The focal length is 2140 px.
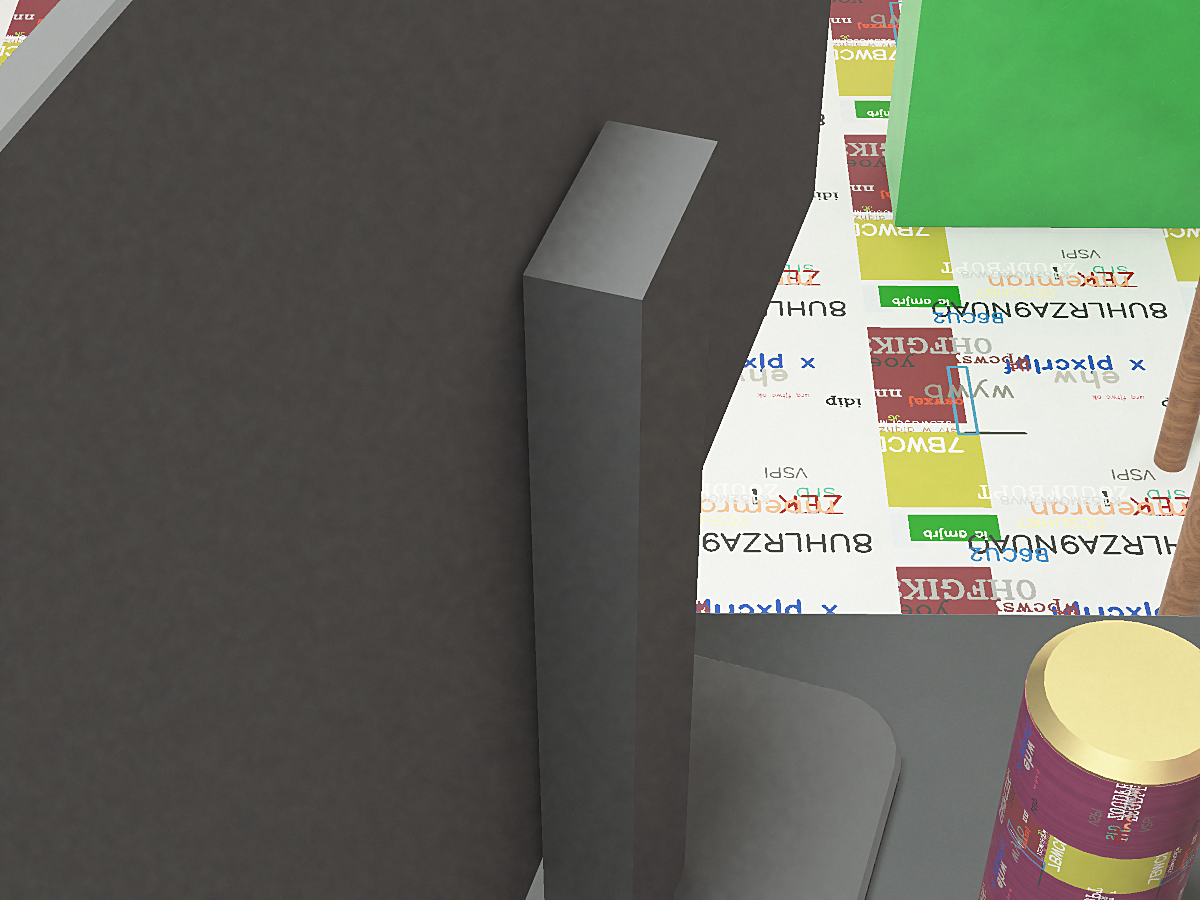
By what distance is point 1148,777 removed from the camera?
0.523m

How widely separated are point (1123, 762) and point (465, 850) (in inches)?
6.41

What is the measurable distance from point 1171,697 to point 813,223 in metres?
1.557

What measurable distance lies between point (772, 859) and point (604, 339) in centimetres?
26.8

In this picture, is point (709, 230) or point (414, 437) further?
point (709, 230)

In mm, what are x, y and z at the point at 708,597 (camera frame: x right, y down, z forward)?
(87, 119, 1724)

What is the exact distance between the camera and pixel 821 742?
2.238 feet

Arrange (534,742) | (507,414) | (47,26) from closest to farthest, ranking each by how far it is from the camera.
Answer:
(47,26) < (507,414) < (534,742)

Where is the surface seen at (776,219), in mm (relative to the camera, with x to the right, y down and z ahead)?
(59, -77, 714)

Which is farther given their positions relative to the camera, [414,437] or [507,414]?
[507,414]

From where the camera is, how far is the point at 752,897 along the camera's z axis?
64.1 centimetres

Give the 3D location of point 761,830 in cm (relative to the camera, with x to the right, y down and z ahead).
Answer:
(5.0, 11.7, 65.8)

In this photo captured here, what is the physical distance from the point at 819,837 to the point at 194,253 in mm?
420

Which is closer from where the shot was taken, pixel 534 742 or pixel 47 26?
pixel 47 26

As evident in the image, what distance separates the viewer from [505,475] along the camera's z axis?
454 mm

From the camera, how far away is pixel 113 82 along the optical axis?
0.818ft

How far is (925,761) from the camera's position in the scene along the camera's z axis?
689 millimetres

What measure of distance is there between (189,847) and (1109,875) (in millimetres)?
301

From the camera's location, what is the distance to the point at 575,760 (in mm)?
535

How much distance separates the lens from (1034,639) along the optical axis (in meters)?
0.726

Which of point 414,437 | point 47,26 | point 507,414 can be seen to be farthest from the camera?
point 507,414

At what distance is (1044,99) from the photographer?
1.953 meters

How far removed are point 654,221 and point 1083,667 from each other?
0.603 feet
